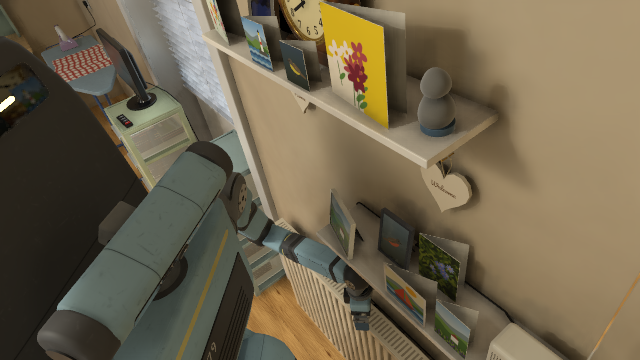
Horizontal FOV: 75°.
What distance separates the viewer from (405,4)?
63.2cm

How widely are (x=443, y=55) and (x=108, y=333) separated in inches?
22.87

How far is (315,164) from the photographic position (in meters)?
1.226

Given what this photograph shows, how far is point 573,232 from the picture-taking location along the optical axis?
593 mm

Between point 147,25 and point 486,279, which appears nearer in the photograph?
point 486,279

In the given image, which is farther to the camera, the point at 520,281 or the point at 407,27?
the point at 520,281

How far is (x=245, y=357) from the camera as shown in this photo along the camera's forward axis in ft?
3.911

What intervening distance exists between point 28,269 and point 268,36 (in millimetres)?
549

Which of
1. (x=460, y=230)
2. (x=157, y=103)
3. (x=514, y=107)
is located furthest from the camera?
(x=157, y=103)

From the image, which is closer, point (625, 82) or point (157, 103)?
point (625, 82)

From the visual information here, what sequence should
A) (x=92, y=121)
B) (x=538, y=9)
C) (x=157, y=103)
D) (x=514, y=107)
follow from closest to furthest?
(x=538, y=9), (x=514, y=107), (x=92, y=121), (x=157, y=103)

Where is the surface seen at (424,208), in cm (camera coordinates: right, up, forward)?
(22.0, -6.0, 87.4)

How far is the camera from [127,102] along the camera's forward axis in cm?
233.4

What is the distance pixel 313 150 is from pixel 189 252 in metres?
0.557

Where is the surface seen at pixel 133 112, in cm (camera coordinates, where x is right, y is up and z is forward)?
(-101.8, 36.8, 226.4)

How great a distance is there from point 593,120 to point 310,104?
2.219 feet

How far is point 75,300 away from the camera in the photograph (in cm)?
48.3

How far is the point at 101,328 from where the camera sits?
1.557 ft

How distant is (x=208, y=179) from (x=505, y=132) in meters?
0.453

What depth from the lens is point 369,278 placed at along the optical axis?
3.044 ft

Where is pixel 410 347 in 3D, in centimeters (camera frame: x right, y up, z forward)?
(26.7, -49.4, 122.4)

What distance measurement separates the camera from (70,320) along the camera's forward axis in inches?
18.32

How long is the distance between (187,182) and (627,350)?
2.332 feet
